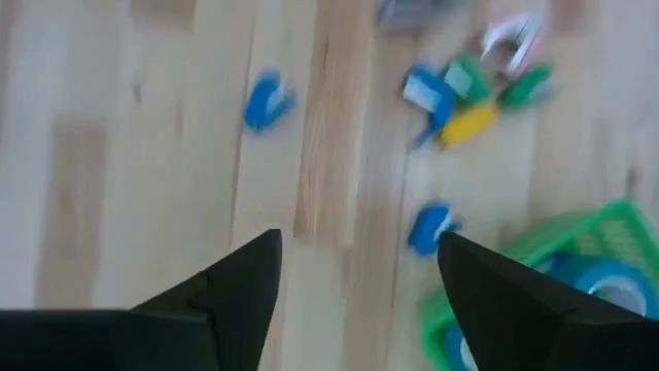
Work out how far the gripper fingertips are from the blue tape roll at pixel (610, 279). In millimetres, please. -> 190 millimetres
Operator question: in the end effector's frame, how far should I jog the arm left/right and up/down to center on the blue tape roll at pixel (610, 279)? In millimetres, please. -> 161 millimetres right and 69 millimetres down
